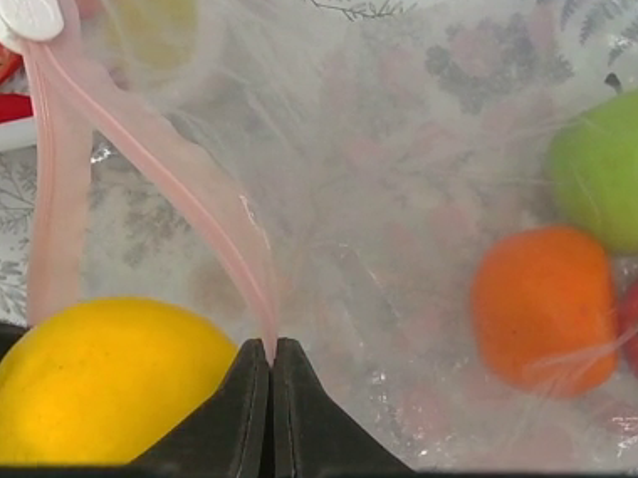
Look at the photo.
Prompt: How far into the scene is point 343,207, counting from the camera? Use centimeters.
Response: Approximately 37.7cm

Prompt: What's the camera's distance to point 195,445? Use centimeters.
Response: Approximately 8.5cm

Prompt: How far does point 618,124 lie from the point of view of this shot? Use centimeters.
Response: Approximately 30.2cm

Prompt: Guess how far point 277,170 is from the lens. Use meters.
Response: Approximately 0.382m

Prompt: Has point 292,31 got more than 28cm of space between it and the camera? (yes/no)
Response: Yes

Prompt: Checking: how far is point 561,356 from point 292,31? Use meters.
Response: Approximately 0.230m

